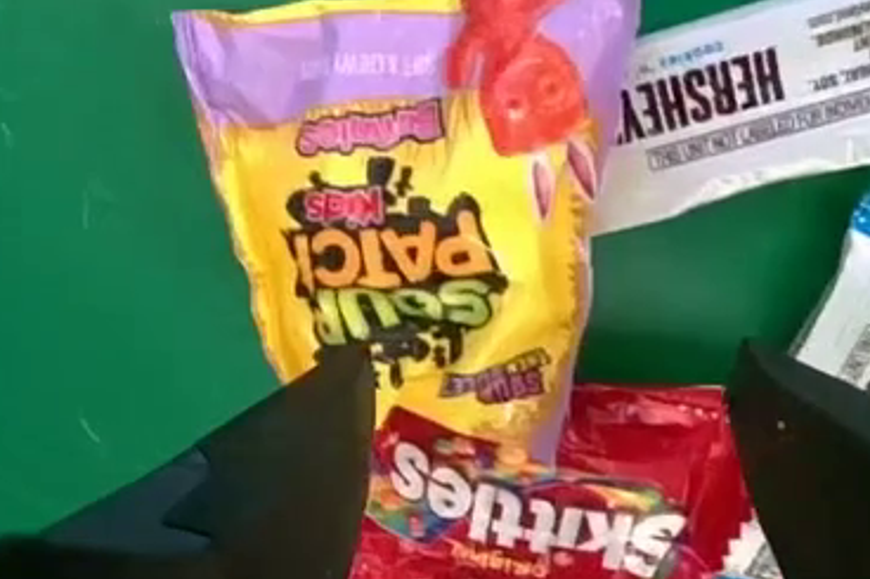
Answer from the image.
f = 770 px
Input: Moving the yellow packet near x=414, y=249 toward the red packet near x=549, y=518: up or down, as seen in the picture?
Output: down
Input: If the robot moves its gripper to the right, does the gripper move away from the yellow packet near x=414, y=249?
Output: Yes.
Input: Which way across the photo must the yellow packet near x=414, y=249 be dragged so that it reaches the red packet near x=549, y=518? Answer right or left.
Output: right
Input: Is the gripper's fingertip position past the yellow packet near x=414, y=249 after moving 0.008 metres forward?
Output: No.
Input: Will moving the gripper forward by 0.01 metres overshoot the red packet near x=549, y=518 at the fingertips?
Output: No.
